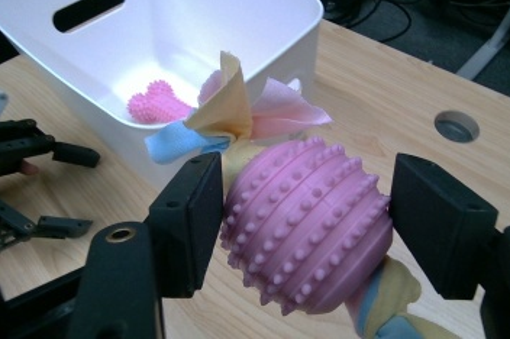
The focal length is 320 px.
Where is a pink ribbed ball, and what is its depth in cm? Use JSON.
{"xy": [306, 231], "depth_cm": 7.9}
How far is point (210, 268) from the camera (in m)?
0.276
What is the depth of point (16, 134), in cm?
29.2
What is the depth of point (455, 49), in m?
1.466
